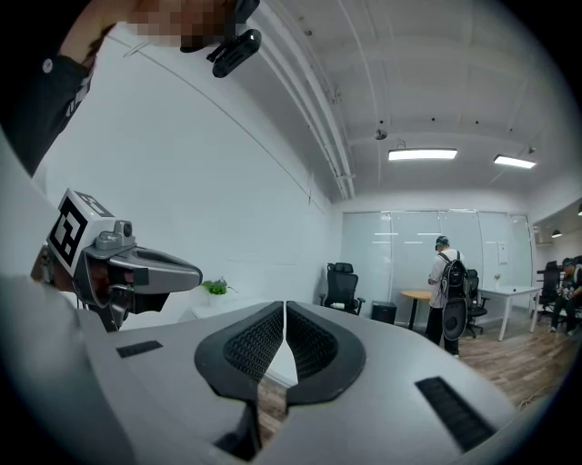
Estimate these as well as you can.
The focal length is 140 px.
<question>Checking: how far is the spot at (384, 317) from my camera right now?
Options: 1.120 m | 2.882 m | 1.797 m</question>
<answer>1.797 m</answer>
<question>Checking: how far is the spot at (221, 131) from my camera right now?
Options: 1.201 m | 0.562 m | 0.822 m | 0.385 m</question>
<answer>0.822 m</answer>
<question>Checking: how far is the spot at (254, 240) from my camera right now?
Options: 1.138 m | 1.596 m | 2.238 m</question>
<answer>1.138 m</answer>
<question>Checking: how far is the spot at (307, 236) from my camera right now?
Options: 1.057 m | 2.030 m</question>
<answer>2.030 m</answer>
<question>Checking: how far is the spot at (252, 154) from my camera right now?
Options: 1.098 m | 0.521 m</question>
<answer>1.098 m</answer>
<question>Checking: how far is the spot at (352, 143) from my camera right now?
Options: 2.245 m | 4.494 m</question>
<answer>2.245 m</answer>
